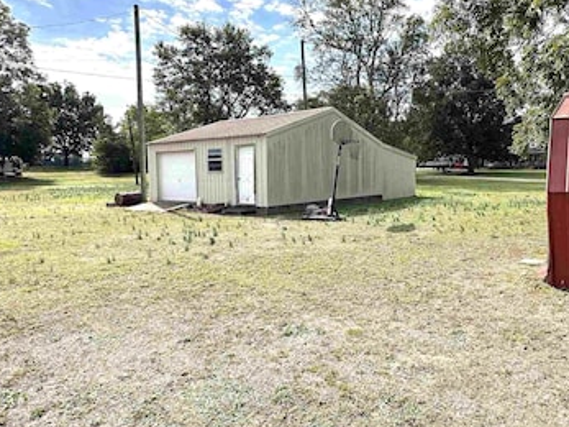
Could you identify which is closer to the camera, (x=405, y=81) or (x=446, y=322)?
(x=446, y=322)

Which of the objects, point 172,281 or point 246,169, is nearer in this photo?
point 172,281

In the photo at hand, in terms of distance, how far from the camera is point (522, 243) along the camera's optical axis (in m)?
7.10

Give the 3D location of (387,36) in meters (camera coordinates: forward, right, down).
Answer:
(27.76, 6.87, -11.63)

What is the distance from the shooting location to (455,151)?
3321cm

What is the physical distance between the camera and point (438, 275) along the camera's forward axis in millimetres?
5640

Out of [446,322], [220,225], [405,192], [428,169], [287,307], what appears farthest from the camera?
[428,169]

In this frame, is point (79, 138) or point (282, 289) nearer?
point (282, 289)

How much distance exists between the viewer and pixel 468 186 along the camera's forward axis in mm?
20739

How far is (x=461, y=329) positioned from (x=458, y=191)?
15.5 metres

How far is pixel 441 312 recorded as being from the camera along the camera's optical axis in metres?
4.30

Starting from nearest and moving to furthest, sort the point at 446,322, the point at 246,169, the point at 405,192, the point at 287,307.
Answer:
the point at 446,322
the point at 287,307
the point at 246,169
the point at 405,192

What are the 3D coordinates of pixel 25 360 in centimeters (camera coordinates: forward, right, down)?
(396, -191, 110)

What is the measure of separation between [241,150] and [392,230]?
5.80m

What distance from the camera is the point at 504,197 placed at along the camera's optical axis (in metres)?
14.7

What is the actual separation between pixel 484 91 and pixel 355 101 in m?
11.2

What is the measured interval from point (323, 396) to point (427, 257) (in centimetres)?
419

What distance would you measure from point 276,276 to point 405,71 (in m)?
26.6

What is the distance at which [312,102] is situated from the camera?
3012 centimetres

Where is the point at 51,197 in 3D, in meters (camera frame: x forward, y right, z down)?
(19.72, -8.86, -0.74)

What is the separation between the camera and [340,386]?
3075 millimetres

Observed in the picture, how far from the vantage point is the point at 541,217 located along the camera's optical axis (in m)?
9.77

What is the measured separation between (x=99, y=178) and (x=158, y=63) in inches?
367
